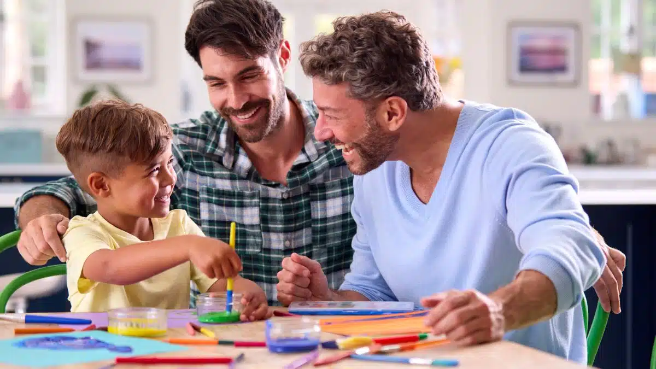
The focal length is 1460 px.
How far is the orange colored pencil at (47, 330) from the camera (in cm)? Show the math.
Edge pixels: (13, 331), (73, 328)
True span parallel to the image plane ≈ 7.7 cm
Span in pixels = √((73 - 13)² + (331 - 328)²) = 60 px
Depth = focal length × true span / span in pixels = 1460 × 7.7 / 60 = 187.4 cm
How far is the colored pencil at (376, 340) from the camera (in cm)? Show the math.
Edge pixels: (321, 345), (430, 335)
True span parallel to the image plane ≈ 13.4 cm
Span in pixels = √((430 - 321)² + (345 - 335)²) = 109 px
Depth = focal length × true span / span in pixels = 1460 × 13.4 / 109 = 179.5 cm
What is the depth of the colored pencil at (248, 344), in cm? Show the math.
Edge pixels: (234, 344), (266, 344)
True span parallel to the image plane ≈ 3.9 cm
Span in pixels = 266 - 234 = 32 px
Depth = focal length × true span / span in pixels = 1460 × 3.9 / 32 = 177.9 cm
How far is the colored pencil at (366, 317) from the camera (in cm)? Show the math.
Edge pixels: (319, 321), (427, 312)
True span parallel to the image plane ≈ 14.4 cm
Span in pixels = √((427 - 319)² + (321 - 312)²) = 108 px
Depth = focal length × true span / span in pixels = 1460 × 14.4 / 108 = 194.7 cm
